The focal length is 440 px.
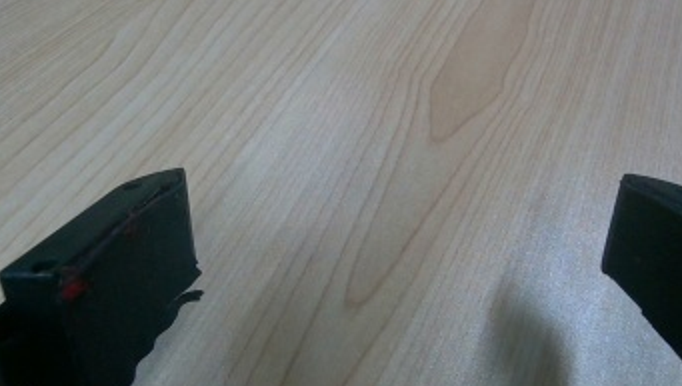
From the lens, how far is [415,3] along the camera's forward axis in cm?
17.3

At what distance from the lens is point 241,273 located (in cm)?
12.0

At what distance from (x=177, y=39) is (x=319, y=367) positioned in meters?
0.13

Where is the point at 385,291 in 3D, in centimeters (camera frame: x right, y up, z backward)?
(1.2, -2.6, -11.5)

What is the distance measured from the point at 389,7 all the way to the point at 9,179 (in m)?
0.15

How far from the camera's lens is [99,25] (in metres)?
0.17

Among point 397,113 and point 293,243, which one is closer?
point 293,243

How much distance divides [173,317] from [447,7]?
151 millimetres

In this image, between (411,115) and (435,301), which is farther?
(411,115)

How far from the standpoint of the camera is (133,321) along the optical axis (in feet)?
0.23

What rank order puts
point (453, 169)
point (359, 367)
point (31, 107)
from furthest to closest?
point (31, 107), point (453, 169), point (359, 367)

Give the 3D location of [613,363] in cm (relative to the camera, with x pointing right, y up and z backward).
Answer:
(6.6, -4.1, -10.4)

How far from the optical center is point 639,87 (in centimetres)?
14.6

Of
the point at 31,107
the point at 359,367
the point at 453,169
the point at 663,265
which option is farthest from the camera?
the point at 31,107

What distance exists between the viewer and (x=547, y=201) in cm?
12.6

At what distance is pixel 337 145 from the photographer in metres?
0.14

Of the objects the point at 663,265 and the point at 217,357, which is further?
the point at 217,357

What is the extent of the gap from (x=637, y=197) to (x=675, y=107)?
91mm

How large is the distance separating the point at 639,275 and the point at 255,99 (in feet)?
0.40

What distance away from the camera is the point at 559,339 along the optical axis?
0.11 metres

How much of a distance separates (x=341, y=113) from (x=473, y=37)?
0.06 metres

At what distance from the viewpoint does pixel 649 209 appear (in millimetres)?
75

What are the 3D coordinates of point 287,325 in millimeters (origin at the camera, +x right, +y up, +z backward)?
(-14, -33, -112)
